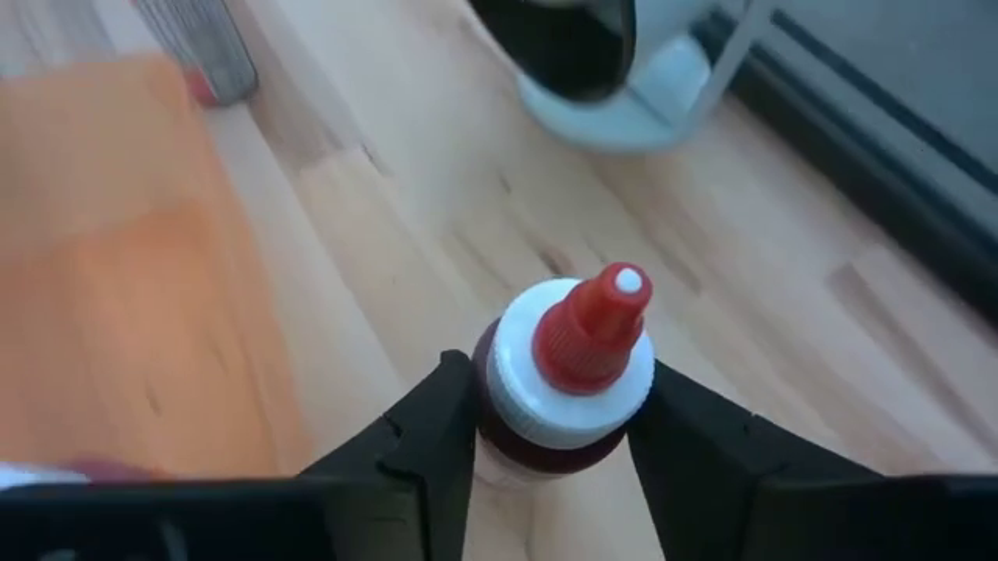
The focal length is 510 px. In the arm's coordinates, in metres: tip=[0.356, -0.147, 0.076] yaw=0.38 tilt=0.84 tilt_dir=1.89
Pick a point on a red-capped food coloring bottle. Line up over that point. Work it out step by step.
Red-capped food coloring bottle: at (565, 366)
Going straight down, the gripper lands at: (549, 369)
Gap right in the picture ≈ -0.002 m
Gap up in the picture ≈ -0.009 m
Picture right, in the arm's axes = (cos(yaw), sin(yaw)) = (cos(0.38), sin(0.38)) = (0.929, 0.371)
Picture up, in the arm's axes = (-sin(yaw), cos(yaw)) = (-0.371, 0.929)
Move = gap right × picture right + gap up × picture up = -0.002 × (0.929, 0.371) + (-0.009) × (-0.371, 0.929) = (0.001, -0.009) m
New position = tip + move = (0.356, -0.147) + (0.001, -0.009) = (0.357, -0.156) m
Distance to move = √(0.001² + (-0.009)²) = 0.009 m
Lined up already (within 0.02 m)? 0.009 < 0.02, so yes
